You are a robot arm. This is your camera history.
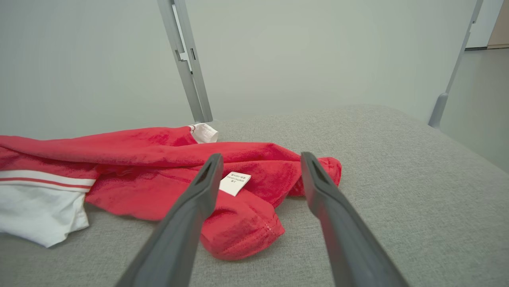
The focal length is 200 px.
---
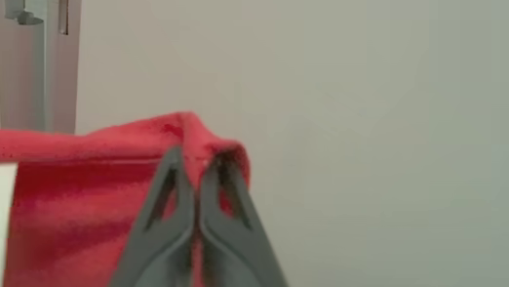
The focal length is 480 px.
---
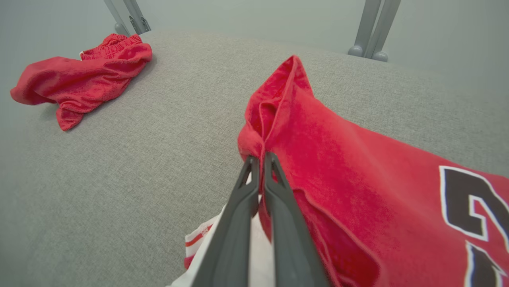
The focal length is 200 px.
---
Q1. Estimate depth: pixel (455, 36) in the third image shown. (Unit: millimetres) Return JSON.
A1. {"value_mm": 424}

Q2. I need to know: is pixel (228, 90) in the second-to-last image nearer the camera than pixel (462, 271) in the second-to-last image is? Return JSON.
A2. {"value": true}

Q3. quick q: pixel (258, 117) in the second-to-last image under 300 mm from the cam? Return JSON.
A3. {"value": false}

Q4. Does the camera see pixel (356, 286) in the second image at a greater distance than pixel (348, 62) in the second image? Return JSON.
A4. {"value": true}

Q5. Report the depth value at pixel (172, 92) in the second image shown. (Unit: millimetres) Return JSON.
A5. {"value_mm": 381}

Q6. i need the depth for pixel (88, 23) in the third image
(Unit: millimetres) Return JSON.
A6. {"value_mm": 786}

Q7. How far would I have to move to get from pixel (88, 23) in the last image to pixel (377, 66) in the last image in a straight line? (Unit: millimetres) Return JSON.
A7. {"value_mm": 1082}

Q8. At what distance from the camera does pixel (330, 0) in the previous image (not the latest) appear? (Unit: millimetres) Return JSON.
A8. {"value_mm": 347}

